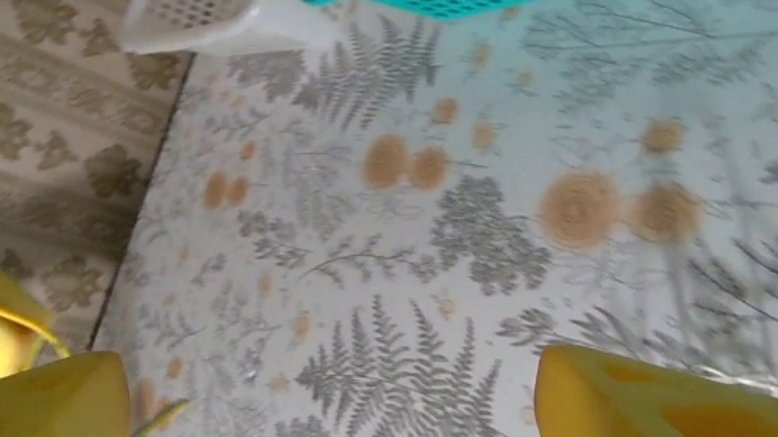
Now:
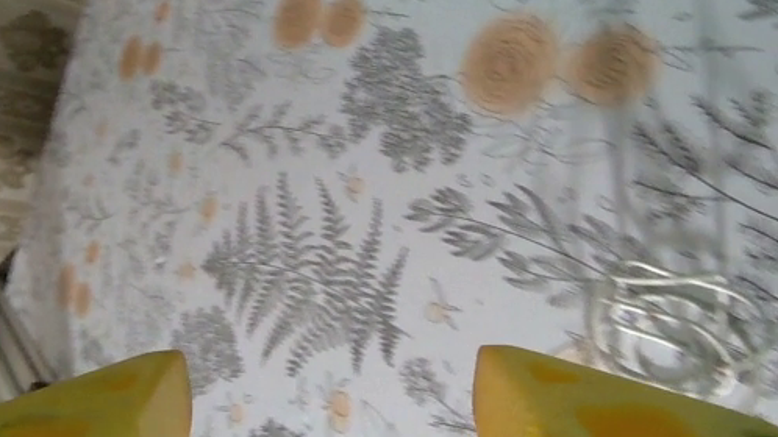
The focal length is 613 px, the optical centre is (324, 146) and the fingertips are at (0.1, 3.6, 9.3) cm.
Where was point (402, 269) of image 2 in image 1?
[496, 378]
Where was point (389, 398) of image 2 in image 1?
out of view
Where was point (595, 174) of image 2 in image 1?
[660, 297]
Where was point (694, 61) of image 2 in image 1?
[730, 212]
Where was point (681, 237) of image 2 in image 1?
[735, 348]
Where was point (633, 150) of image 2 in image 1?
[689, 279]
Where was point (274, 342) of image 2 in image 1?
out of view
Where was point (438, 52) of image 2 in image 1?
[516, 197]
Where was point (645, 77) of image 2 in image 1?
[692, 223]
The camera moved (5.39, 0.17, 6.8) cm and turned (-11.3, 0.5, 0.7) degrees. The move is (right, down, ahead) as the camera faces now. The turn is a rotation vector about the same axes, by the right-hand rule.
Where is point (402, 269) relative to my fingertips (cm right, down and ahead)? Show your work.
Same point in image 1: (496, 378)
Lens distortion: small
Without the rotation = (496, 378) rotated by (11.3, -0.5, -0.7) degrees = (483, 246)
Disparity in x = 483 - 402 = 81 px
Pixels from centre = 483 - 324 = 159 px
Depth = (focal length · move right - pixels from centre · move ahead) / disparity = (613 · 5.39 - 159 · 6.8) / 81 = (3304.07 - 1081.2) / 81 = 2222.87 / 81 = 27.4 cm
Right of the camera = (x - centre x) · depth / focal length = (402 - 324) · 27.4 / 613 = 3.5 cm
Down from the camera = (y - centre y) · depth / focal length = (269 - 146) · 27.4 / 613 = 5.5 cm
Offset = (right, down, depth) - fingertips = (3.5, 5.5, 27.4) - (0.1, 3.6, 9.3) = (3.4, 1.9, 18.1) cm
Between the fingers? no
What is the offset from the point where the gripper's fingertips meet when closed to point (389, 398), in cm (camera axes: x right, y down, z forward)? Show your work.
Same point in image 1: out of view, so can't triangulate
Depth ≈ 25.6 cm
Right of the camera = (x - centre x) · depth / focal length = (389 - 324) · 25.6 / 613 = 2.7 cm
Down from the camera = (y - centre y) · depth / focal length = (398 - 146) · 25.6 / 613 = 10.5 cm
Offset = (right, down, depth) - fingertips = (2.7, 10.5, 25.6) - (0.1, 3.6, 9.3) = (2.6, 6.9, 16.3) cm
Between the fingers? no
